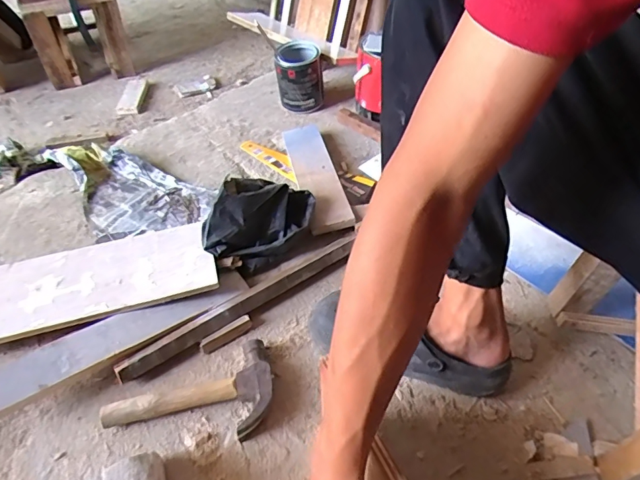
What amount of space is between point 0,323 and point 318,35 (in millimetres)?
1000

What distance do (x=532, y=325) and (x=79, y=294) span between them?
0.685m

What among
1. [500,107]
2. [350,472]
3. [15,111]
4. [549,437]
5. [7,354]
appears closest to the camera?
[500,107]

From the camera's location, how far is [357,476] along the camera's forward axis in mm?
352

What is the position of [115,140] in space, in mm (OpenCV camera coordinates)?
(-462, -225, 1013)

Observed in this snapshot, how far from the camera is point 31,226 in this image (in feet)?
2.616

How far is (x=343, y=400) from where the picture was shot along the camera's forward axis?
345mm

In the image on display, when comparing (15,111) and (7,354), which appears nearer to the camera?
(7,354)

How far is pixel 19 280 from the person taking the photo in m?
0.697

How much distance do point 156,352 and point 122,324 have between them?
0.067 meters

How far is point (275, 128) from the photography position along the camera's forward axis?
1.045m

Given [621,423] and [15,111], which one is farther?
[15,111]

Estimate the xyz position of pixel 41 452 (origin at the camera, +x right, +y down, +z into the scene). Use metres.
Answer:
(-0.344, 0.262, 0.551)

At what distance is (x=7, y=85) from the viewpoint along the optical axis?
3.869 feet

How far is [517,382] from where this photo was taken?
0.618 m

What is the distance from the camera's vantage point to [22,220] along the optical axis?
80.6 centimetres

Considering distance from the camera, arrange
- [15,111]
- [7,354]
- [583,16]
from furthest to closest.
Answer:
[15,111] → [7,354] → [583,16]

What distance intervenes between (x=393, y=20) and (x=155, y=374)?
1.737ft

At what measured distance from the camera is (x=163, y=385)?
60.8 cm

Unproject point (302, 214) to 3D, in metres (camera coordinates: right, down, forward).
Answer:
(-0.030, -0.045, 0.776)

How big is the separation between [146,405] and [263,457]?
0.523 ft

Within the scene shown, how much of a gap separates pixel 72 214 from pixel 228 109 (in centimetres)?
44.5

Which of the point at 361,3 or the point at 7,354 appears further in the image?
the point at 361,3
